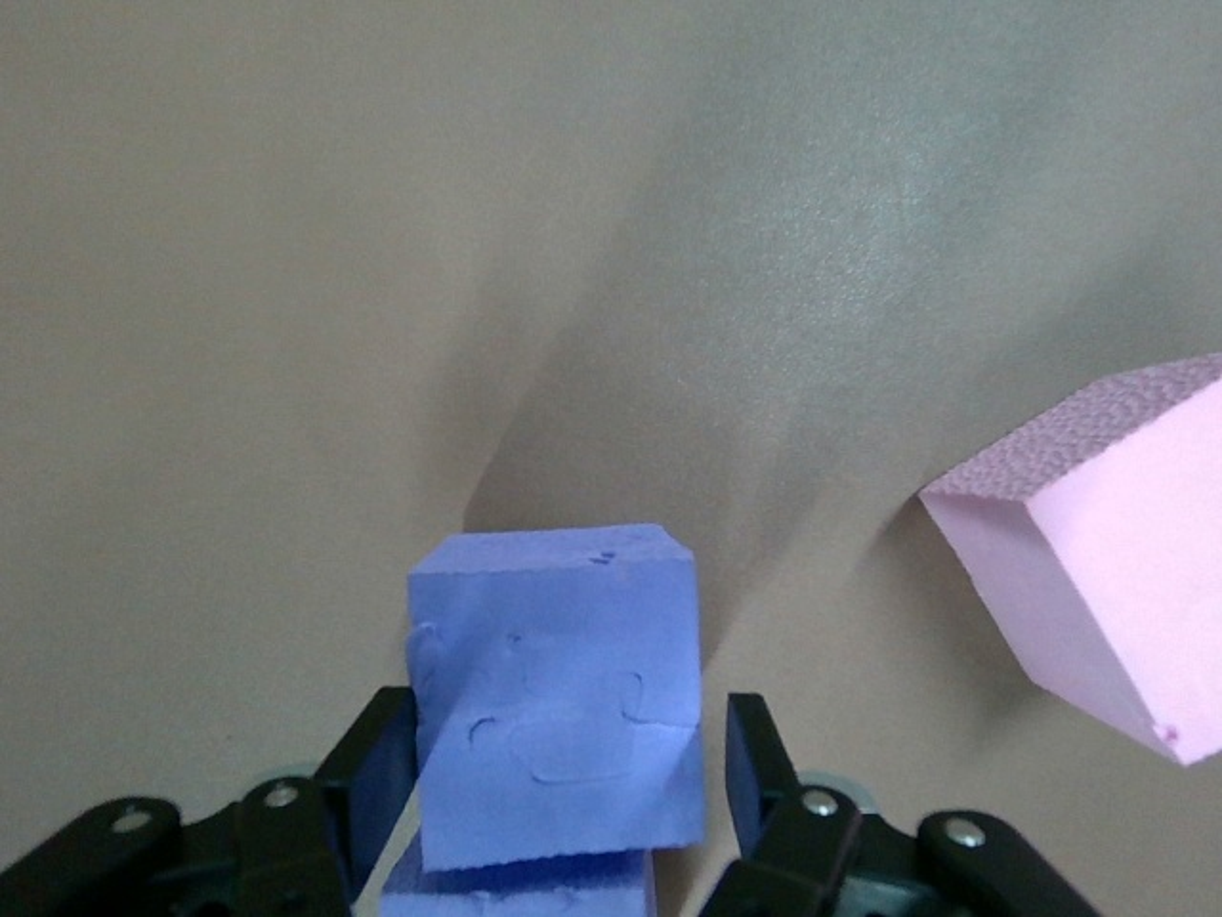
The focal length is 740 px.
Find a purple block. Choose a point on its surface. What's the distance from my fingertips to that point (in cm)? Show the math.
Where the fingertips would meet: pixel (570, 746), depth ≈ 16.4 cm
Purple block: pixel (552, 709), depth ≈ 14.9 cm
Forward = object depth − fingertip depth = 14.9 − 16.4 = -1.5 cm
Right of the fingertips ≈ -0.3 cm
Down from the fingertips ≈ -1.3 cm
Distance = √(forward² + right² + down²) = √((-1.5)² + (-0.3)² + (-1.3)²) = 2.0 cm
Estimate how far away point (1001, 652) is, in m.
0.208
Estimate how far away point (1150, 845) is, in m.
0.207
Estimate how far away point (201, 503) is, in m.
0.218
